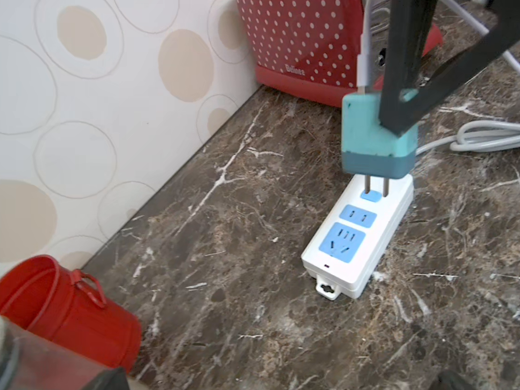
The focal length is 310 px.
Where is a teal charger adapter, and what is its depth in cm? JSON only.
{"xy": [377, 153], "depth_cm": 18.3}
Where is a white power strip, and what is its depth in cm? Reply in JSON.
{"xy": [343, 253], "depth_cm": 28.2}
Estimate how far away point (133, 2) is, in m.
0.440
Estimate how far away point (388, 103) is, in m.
0.164
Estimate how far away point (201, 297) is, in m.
0.345
